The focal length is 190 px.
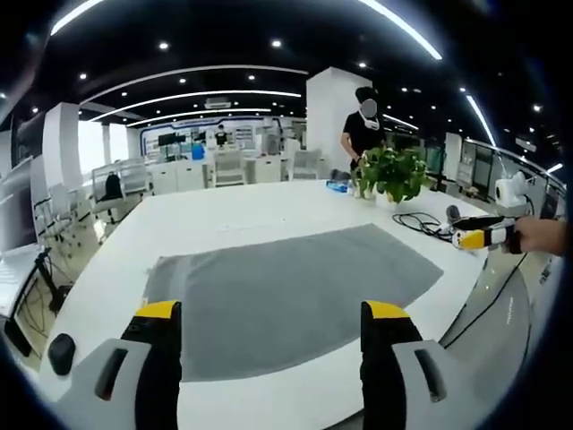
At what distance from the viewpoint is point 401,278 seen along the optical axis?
36.7 centimetres

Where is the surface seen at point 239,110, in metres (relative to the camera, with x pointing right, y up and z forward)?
(-1.332, 3.591, 5.558)

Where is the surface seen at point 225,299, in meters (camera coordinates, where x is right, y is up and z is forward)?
(-0.103, -0.156, 0.327)

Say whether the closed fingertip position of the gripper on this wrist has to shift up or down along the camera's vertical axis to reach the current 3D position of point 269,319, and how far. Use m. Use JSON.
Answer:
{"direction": "down", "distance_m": 0.122}

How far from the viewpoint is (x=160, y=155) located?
4959mm

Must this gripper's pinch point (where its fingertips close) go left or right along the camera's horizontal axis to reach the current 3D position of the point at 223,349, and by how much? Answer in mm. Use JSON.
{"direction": "left", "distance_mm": 81}

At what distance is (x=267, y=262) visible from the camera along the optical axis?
447mm

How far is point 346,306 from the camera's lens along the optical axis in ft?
1.017

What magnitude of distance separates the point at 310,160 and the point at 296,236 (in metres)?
2.715

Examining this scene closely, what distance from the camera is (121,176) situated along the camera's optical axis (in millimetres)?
2018

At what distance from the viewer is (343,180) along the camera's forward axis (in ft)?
3.475

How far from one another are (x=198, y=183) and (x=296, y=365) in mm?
2785

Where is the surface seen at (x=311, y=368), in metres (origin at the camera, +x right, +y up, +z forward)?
(0.045, -0.212, 0.201)

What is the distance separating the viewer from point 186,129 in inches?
213.39

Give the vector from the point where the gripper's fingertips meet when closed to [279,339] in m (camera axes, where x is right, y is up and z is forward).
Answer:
(0.004, -0.138, 0.127)

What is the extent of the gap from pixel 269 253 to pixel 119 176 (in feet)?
9.303

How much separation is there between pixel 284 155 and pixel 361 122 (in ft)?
5.613

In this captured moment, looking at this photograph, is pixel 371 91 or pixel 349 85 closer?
pixel 371 91

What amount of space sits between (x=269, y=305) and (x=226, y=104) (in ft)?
21.642

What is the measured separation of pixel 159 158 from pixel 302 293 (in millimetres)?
6327

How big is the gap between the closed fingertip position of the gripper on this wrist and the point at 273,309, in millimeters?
218

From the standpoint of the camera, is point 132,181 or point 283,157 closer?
point 132,181

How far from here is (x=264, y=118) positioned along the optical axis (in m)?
5.772

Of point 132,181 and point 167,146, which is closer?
point 132,181

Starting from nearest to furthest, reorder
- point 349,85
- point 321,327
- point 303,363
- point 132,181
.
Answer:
1. point 303,363
2. point 321,327
3. point 132,181
4. point 349,85

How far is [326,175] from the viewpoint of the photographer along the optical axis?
10.455ft

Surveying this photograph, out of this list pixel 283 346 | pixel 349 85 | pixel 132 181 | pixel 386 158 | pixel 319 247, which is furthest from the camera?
pixel 349 85
